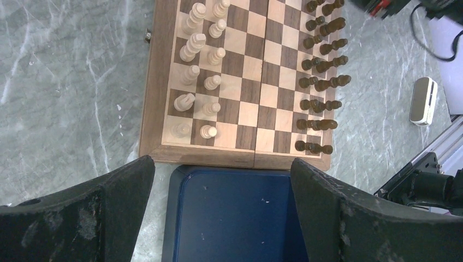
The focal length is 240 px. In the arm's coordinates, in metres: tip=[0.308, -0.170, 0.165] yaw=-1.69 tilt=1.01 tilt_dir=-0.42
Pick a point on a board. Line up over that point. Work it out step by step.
Board: at (259, 94)
Spot straight below the gripper: (175, 152)
Gap right in the picture: about 0.111 m
Gap up in the picture: about 0.078 m
Picture right, in the arm's axes = (cos(yaw), sin(yaw)) = (cos(-1.69), sin(-1.69)) = (-0.119, -0.993)
Picture up, in the arm's axes = (-sin(yaw), cos(yaw)) = (0.993, -0.119)
Move = gap right * picture right + gap up * picture up = 0.111 * (-0.119, -0.993) + 0.078 * (0.993, -0.119) = (0.064, -0.120) m
New position = tip + move = (0.308, -0.170) + (0.064, -0.120) = (0.372, -0.290) m
Distance to move = sqrt(0.064^2 + (-0.120)^2) = 0.136 m
Lined up already (within 0.02 m)? 0.136 >= 0.02, so no
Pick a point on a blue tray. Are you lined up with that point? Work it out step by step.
Blue tray: at (232, 220)
Spot straight below the gripper: (175, 152)
Gap right in the picture: about 0.085 m
Gap up in the picture: about -0.096 m
Picture right, in the arm's axes = (cos(yaw), sin(yaw)) = (cos(-1.69), sin(-1.69)) = (-0.119, -0.993)
Picture up, in the arm's axes = (-sin(yaw), cos(yaw)) = (0.993, -0.119)
Move = gap right * picture right + gap up * picture up = 0.085 * (-0.119, -0.993) + (-0.096) * (0.993, -0.119) = (-0.105, -0.073) m
New position = tip + move = (0.308, -0.170) + (-0.105, -0.073) = (0.203, -0.243) m
Distance to move = sqrt((-0.105)^2 + (-0.073)^2) = 0.128 m
Lined up (within 0.02 m)? 0.128 >= 0.02, so no
